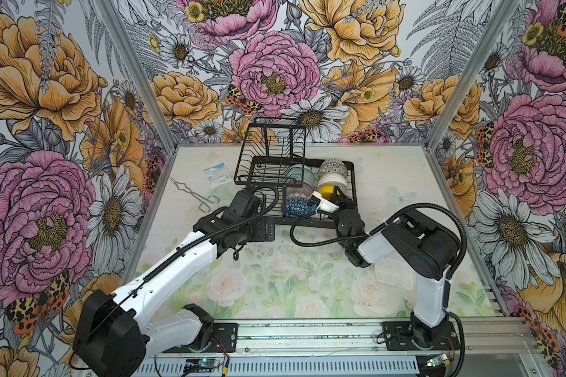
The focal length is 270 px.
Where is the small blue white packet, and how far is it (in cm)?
(216, 175), 112.0 cm
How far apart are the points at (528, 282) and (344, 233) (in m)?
0.547
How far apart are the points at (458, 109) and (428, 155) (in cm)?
23.9
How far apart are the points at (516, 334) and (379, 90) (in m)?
0.884
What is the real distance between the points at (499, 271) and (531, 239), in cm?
17.6
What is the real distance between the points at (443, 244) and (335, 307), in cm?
41.7
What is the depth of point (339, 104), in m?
1.114
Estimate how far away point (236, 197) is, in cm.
63.3
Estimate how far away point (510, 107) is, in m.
0.834
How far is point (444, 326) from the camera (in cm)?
66.4
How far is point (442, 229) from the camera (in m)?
0.548
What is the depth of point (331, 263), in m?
0.893
